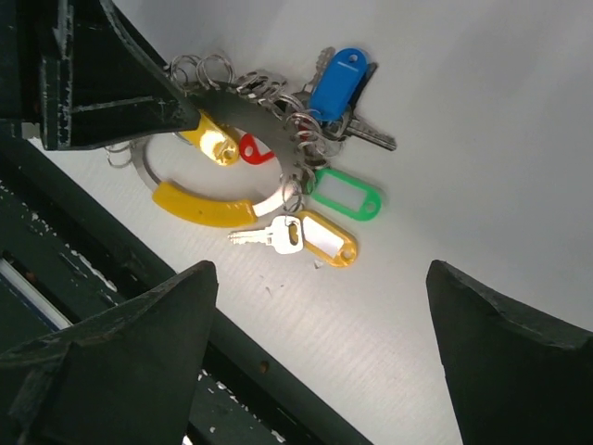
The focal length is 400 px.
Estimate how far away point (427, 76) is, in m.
0.238
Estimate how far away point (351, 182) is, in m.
0.246
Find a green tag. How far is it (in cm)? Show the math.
Position in the image: (343, 192)
Edges: (316, 180), (379, 210)
Size in the image = √((379 - 316)² + (210 - 180)²) = 70 px
Real size ≈ 4.4 cm
Distance = focal length × real size / size in the image = 400 × 4.4 / 70 = 25.1 cm
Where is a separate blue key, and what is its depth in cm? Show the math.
Position in the image: (346, 69)
Edges: (318, 119), (357, 48)
Size in the image = √((357 - 318)² + (119 - 48)²) = 81 px
Real size ≈ 4.9 cm
Distance = focal length × real size / size in the image = 400 × 4.9 / 81 = 24.2 cm
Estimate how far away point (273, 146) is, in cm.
25.4
